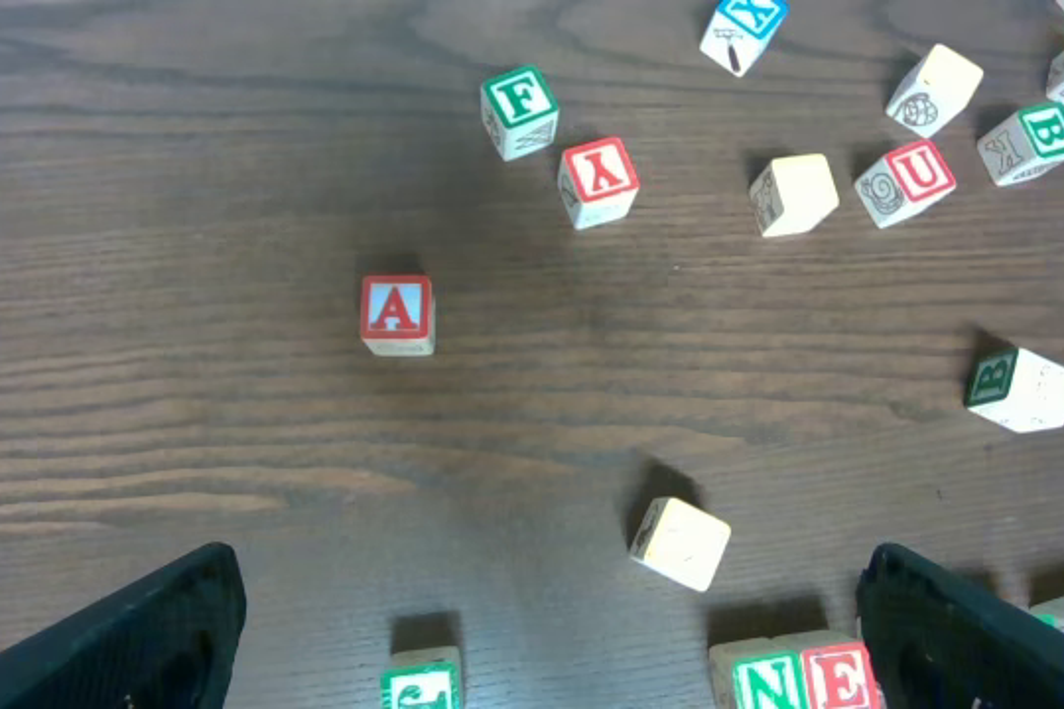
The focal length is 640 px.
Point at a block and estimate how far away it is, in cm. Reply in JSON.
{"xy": [938, 87], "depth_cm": 34.1}
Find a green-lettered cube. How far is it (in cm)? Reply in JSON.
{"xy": [1021, 386], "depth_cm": 30.3}
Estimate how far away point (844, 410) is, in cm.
32.4
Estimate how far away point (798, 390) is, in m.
0.325
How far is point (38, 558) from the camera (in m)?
0.276
